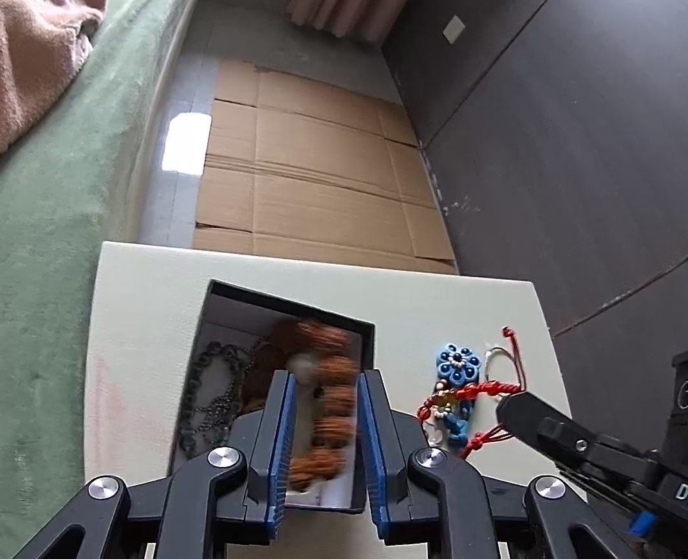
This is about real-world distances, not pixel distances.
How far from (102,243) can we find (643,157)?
85.4 cm

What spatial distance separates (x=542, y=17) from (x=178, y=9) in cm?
87.7

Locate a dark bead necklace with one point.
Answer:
(208, 399)

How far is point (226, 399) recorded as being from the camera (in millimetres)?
234

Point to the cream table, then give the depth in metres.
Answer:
(141, 321), 0.235 metres

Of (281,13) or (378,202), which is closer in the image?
(378,202)

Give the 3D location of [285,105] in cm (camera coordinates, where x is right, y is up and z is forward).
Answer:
(-17.2, 52.4, 110.5)

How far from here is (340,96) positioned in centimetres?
125.1

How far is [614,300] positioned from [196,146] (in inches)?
39.06

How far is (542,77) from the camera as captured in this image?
0.803m

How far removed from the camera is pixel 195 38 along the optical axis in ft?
3.631

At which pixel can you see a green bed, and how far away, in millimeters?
(18, 283), 203 millimeters

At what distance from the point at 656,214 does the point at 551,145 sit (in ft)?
1.044

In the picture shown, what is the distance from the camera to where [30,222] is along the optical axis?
224mm

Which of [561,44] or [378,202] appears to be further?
[378,202]

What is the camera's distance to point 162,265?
260mm

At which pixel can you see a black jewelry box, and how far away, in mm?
(282, 328), 243 mm

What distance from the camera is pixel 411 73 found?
1.350 metres

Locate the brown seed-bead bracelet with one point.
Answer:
(331, 412)

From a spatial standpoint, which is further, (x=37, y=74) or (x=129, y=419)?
(x=37, y=74)

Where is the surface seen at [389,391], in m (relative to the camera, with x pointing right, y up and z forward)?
(0.035, -0.086, 0.295)

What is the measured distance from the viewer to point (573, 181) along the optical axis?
74.1 cm
